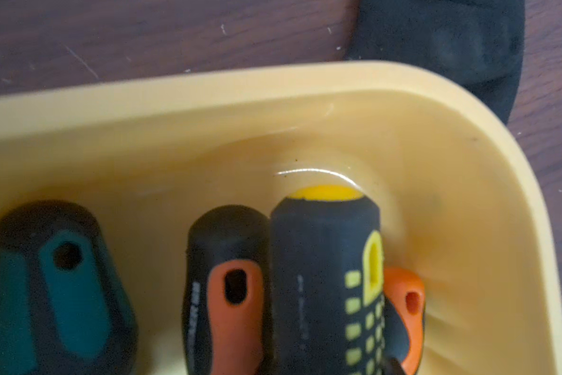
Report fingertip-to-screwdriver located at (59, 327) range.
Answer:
Roughly 6.9 cm
